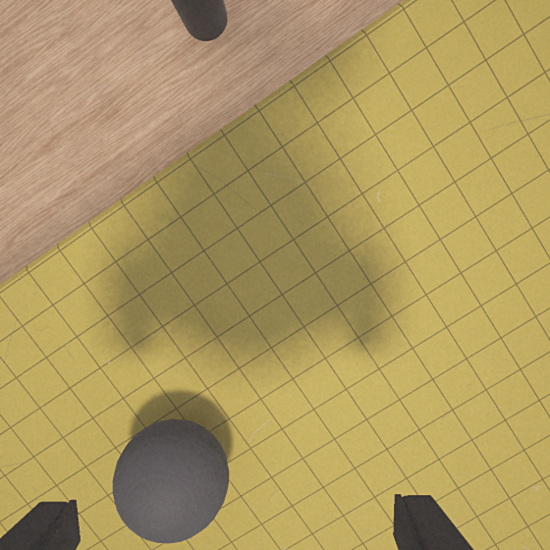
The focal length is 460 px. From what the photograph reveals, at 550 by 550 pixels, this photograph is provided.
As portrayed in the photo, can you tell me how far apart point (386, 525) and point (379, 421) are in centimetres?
4.8

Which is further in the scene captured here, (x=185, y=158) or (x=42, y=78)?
(x=42, y=78)

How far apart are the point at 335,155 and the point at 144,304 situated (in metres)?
0.096

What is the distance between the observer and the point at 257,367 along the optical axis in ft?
0.620

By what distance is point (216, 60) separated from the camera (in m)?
0.944

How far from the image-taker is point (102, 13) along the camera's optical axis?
3.061 ft

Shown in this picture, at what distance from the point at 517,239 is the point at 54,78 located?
1030 millimetres

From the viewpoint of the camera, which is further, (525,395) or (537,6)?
(525,395)

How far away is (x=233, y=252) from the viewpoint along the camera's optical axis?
0.182 meters

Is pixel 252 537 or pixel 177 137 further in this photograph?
pixel 177 137

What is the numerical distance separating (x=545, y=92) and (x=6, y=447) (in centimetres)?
25.9

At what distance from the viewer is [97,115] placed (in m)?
0.963

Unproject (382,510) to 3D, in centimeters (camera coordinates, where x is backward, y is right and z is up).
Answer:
(-19.8, 4.6, -10.1)

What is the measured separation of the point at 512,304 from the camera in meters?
0.184

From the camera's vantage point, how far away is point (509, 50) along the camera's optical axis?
0.169m

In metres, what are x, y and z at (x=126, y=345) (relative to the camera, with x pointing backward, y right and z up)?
(-0.188, -0.061, -0.029)

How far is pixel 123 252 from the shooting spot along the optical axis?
183 mm
